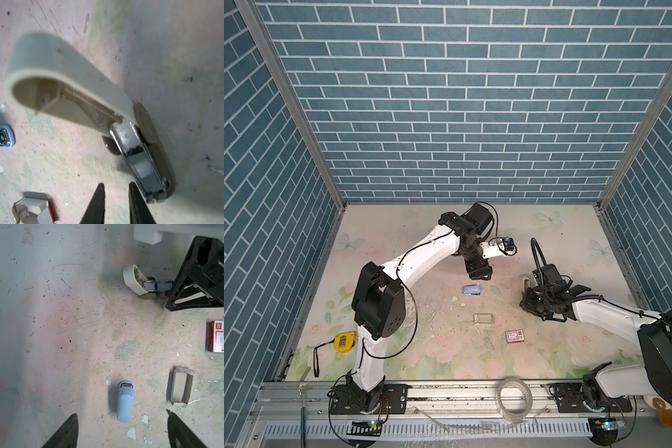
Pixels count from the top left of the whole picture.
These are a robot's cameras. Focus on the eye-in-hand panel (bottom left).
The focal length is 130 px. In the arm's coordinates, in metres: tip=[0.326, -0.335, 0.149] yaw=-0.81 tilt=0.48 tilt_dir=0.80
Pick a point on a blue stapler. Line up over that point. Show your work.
Blue stapler: pixel (125, 402)
Where the gripper would land: (122, 375)
Gap right in the image ≈ 0.005 m
Gap up in the image ≈ -0.032 m
Image right, in the arm's axes = (cos(yaw), sin(yaw)) = (cos(-0.81), sin(-0.81)) = (0.689, -0.724)
Image up, in the arm's axes = (-sin(yaw), cos(yaw)) = (0.724, 0.689)
Move = gap right × image right + gap up × image up = 0.005 × (0.689, -0.724) + (-0.032) × (0.724, 0.689) = (-0.020, -0.026) m
Target = tip + move = (0.326, -0.335) + (-0.020, -0.026) = (0.306, -0.361) m
Length of the move = √((-0.020)² + (-0.026)²) = 0.033 m
Lined up already (within 0.02 m)? 0.033 ≥ 0.02, so no
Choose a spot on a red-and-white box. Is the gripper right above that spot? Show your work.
Red-and-white box: pixel (219, 336)
Where the gripper would land: (122, 375)
Gap right in the image ≈ 0.170 m
Gap up in the image ≈ 0.066 m
Image right, in the arm's axes = (cos(yaw), sin(yaw)) = (cos(-0.81), sin(-0.81)) = (0.689, -0.724)
Image up, in the arm's axes = (-sin(yaw), cos(yaw)) = (0.724, 0.689)
Move = gap right × image right + gap up × image up = 0.170 × (0.689, -0.724) + 0.066 × (0.724, 0.689) = (0.165, -0.078) m
Target = tip + move = (0.326, -0.335) + (0.165, -0.078) = (0.491, -0.413) m
Length of the move = √(0.165² + (-0.078)²) = 0.183 m
Lined up (within 0.02 m)? 0.183 ≥ 0.02, so no
